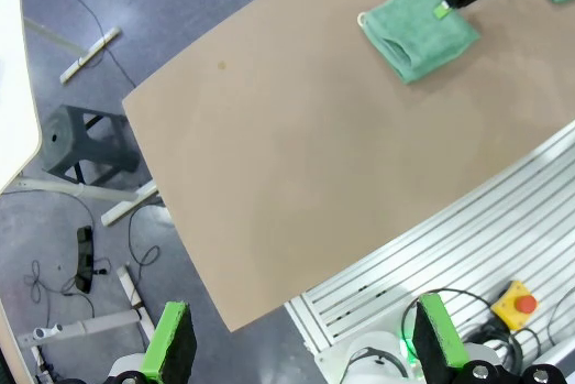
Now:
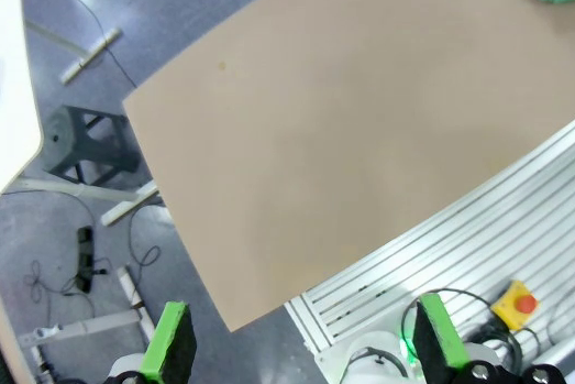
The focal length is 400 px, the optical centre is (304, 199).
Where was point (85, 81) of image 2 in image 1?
[84, 81]
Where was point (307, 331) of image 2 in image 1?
[307, 331]
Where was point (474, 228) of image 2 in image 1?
[474, 228]
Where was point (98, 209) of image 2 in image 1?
[98, 209]
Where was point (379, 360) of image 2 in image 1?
[379, 360]
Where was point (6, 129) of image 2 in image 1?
[5, 128]
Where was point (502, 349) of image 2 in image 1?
[503, 349]
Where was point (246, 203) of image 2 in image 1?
[246, 202]
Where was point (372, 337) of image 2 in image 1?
[371, 337]
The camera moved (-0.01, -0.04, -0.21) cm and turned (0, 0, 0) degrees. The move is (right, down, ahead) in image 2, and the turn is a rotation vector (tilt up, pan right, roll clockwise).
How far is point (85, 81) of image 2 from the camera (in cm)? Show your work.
Match in image 1: (84, 81)
Lens distortion: too large to triangulate
Depth by eye ~ 205.9 cm
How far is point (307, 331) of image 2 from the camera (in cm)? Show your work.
Match in image 1: (307, 331)
Lens distortion: small
Without the rotation = (307, 331) rotated by (0, 0, 0) degrees = (307, 331)
Shift in x = 307 - 307 = 0 px, too small to triangulate
Depth by eye ~ 86.2 cm
